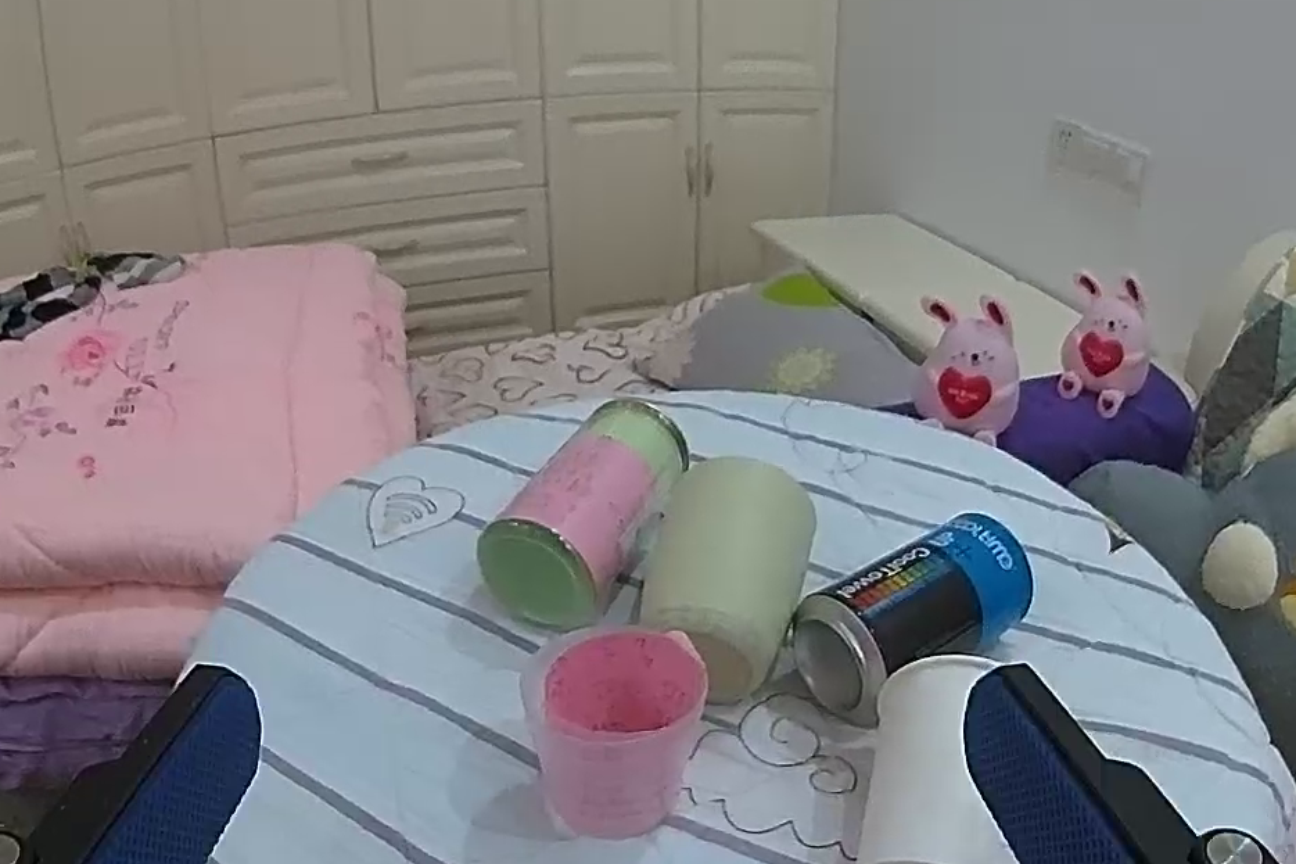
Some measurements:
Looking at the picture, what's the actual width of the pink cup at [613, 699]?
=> 5.9 cm.
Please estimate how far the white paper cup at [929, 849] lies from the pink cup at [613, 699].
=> 13.6 cm.
